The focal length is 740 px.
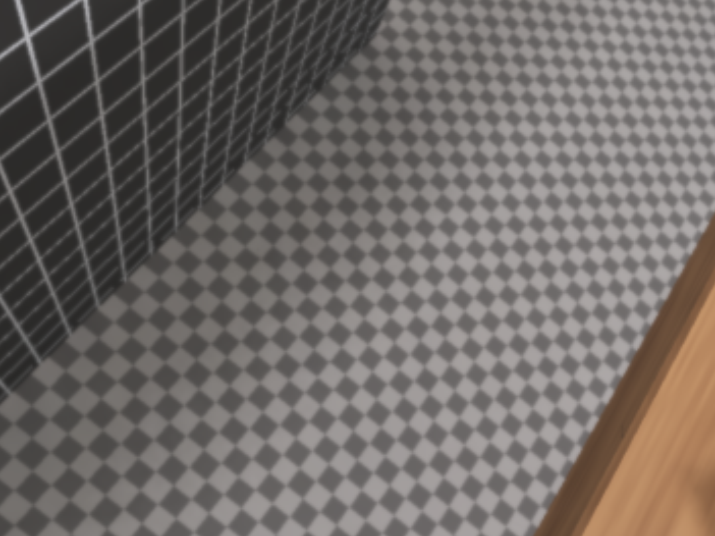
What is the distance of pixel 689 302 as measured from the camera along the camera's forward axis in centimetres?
25.6

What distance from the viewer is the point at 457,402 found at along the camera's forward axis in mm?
1004

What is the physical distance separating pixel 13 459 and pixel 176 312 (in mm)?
246

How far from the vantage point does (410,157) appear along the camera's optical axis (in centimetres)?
112.7

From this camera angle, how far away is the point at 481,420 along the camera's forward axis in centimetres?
100.3

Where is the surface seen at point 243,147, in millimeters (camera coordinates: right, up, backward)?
(-149, 158, -996)

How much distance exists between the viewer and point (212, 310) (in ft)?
3.188

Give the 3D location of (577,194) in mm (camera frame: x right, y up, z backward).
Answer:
(355, 118, -1179)

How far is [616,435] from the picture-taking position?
0.232 m

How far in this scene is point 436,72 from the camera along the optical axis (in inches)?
47.13

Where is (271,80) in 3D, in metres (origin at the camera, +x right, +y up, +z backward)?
(-0.101, 0.224, -0.906)

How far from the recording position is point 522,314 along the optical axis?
107.7 centimetres

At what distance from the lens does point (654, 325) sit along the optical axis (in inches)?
10.67
